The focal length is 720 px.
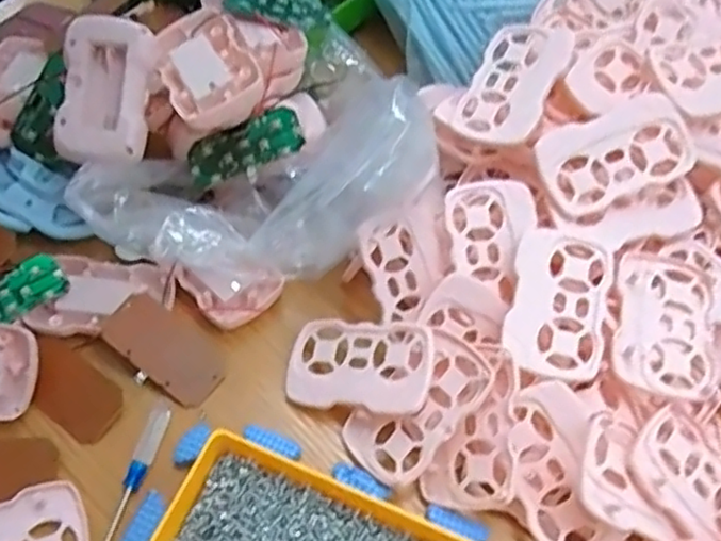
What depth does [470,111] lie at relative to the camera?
47.7 centimetres

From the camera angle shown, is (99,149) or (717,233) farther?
(717,233)

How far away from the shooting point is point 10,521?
1.194 ft

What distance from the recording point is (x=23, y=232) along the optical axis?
464 mm

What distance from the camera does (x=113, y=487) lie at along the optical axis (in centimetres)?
38.1

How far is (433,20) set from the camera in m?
0.549

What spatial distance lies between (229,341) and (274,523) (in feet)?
0.419

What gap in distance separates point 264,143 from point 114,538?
24.7 centimetres

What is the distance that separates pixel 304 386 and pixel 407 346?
0.216 ft

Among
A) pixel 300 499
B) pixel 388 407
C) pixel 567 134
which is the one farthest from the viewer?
pixel 567 134

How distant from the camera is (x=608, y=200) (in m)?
0.443

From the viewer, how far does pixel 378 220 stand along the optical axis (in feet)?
1.411

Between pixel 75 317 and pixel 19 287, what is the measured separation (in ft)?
0.131

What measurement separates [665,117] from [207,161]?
27.8 centimetres

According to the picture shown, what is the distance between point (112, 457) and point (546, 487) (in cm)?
23.8

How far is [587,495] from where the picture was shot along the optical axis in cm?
35.8

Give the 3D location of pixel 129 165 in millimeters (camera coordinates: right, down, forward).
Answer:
(-138, -62, 424)

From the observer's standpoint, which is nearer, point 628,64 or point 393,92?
point 393,92

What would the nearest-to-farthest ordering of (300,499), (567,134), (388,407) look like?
(300,499), (388,407), (567,134)

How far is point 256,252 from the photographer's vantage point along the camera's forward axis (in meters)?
0.402

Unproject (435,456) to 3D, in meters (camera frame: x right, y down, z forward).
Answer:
(0.041, 0.101, 0.392)

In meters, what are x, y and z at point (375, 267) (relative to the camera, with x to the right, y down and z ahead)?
(0.009, -0.001, 0.429)

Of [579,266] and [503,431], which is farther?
[579,266]
